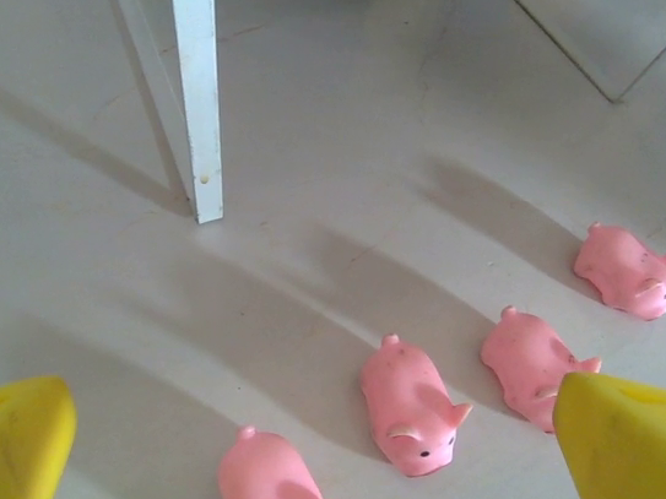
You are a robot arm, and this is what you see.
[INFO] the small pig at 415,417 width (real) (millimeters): 44
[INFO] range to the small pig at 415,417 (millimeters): 166
